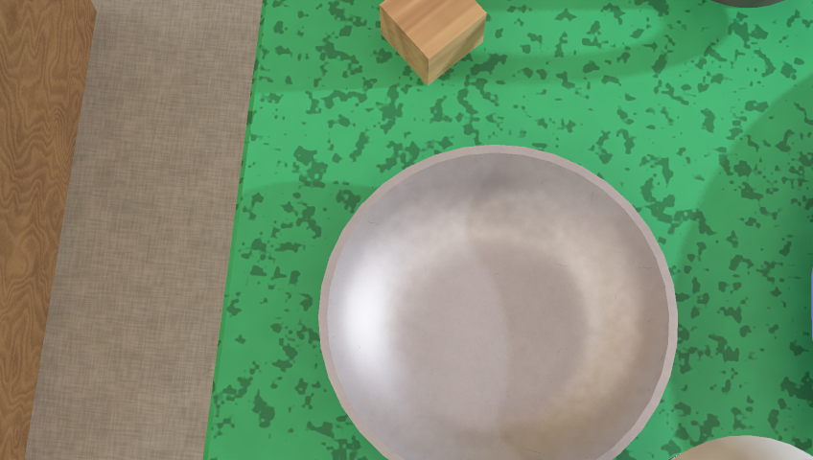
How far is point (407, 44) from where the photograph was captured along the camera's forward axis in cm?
51.3

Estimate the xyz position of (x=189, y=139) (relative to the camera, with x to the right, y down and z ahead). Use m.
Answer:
(-0.222, -0.093, 1.443)

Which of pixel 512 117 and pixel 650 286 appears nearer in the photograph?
pixel 650 286

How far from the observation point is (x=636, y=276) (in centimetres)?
49.5

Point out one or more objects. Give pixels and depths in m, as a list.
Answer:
- block (432, 33): 0.506 m

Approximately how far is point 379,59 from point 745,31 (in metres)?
0.140

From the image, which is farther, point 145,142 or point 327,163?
point 145,142

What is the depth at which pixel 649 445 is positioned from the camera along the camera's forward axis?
1.627 feet

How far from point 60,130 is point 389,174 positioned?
3.046 feet

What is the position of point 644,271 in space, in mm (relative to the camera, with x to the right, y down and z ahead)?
(83, 15, 492)

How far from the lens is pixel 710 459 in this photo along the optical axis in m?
0.345

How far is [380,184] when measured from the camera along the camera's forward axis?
520 mm

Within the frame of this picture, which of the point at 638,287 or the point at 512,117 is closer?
the point at 638,287

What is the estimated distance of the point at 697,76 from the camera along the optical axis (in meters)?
0.531

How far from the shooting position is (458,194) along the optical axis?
506 millimetres

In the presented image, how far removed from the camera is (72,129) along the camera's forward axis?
4.678ft

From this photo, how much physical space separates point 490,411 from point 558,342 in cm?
3.5

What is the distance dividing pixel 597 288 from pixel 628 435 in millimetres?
58
